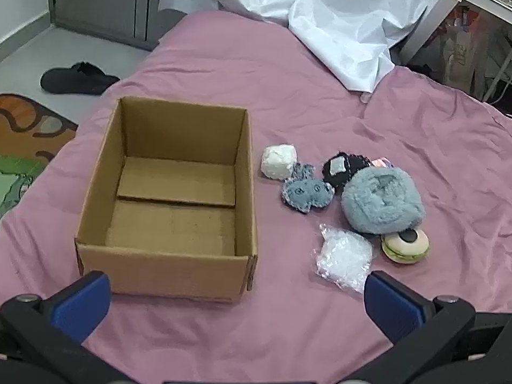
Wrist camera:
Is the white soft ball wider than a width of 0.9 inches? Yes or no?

yes

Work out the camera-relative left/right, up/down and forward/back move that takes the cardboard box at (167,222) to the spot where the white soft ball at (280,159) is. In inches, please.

right: 5.3 inches / up: 3.0 inches / forward: 2.3 inches

